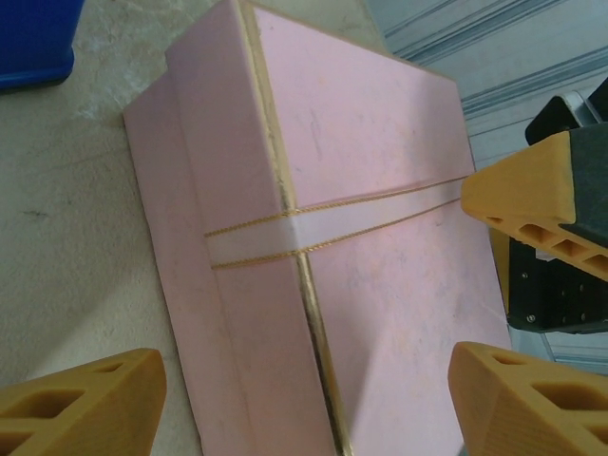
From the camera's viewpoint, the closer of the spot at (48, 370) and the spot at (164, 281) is the spot at (48, 370).
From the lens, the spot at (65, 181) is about 11.2 centimetres away.
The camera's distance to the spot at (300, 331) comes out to 8.7 centimetres.
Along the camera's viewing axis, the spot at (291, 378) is 9.2 centimetres out.
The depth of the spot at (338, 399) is 8.8 centimetres.
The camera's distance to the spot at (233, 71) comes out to 8.8 centimetres.
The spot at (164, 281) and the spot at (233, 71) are 7.5 centimetres apart.
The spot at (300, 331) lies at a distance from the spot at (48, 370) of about 7.4 centimetres.
